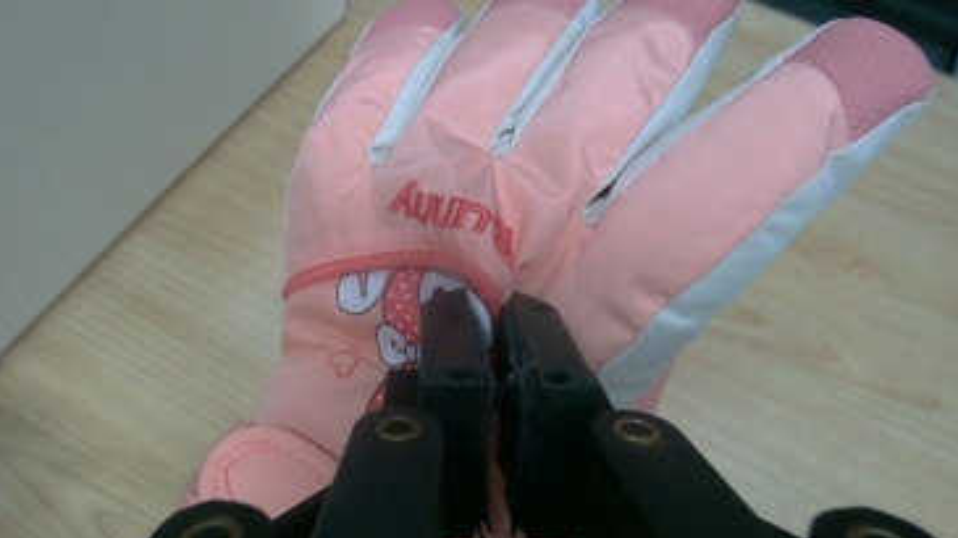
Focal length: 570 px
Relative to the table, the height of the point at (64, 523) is 0cm.
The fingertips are 13cm off the table.
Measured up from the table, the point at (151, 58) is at 7cm.
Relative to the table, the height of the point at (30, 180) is 6cm.
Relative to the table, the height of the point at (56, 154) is 6cm.
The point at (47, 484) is 0cm above the table.
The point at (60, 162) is 6cm above the table.
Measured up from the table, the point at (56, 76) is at 9cm.
